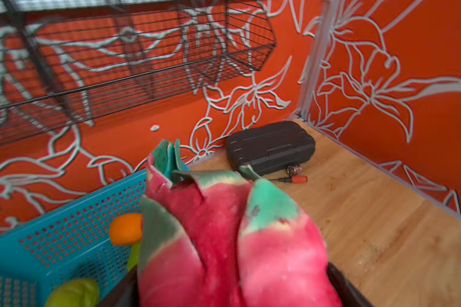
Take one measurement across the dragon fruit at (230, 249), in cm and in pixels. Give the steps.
Physical size ~ 6.8 cm
Endpoints: (141, 249), (326, 249)
Size in the image = 326 - 141 = 185 px
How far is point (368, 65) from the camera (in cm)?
58.7
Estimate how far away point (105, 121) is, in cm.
42.0
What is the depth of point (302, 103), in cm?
80.5
